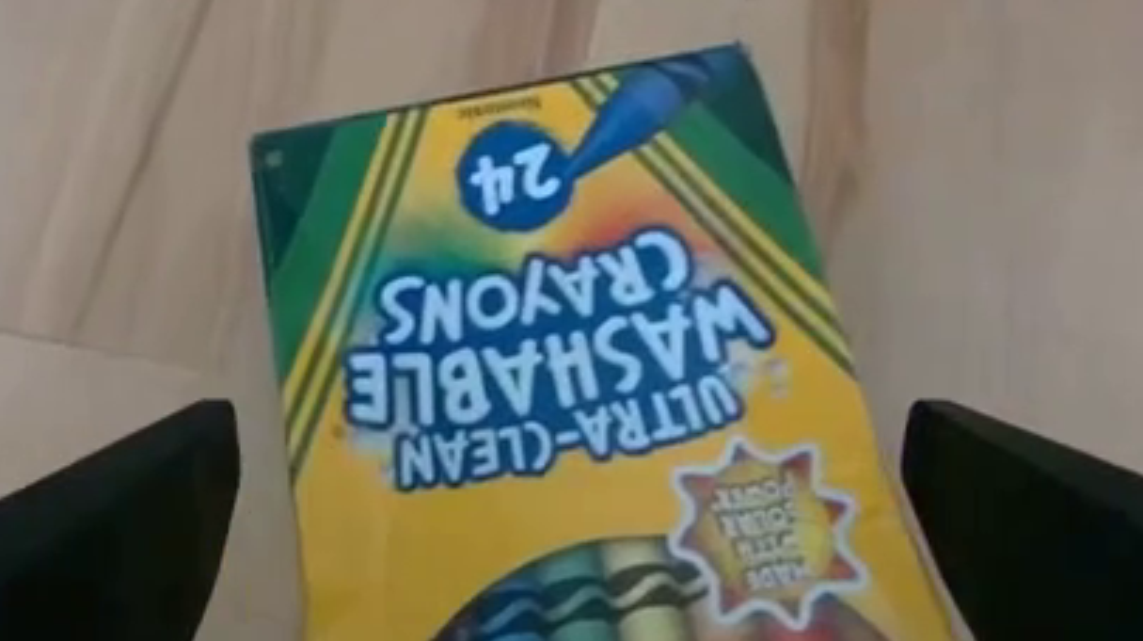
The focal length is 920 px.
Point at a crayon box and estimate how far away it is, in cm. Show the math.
Location: (625, 600)
Endpoints: (292, 470), (865, 411)
Size in the image = √((865 − 292)² + (470 − 411)²) = 576 px
Actual size ≈ 6.9 cm
Distance from the camera = focal length × actual size ÷ size in the image = 920 × 6.9 ÷ 576 = 11.0 cm
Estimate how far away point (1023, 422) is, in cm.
13.1
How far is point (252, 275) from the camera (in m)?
0.149
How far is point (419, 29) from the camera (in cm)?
16.5
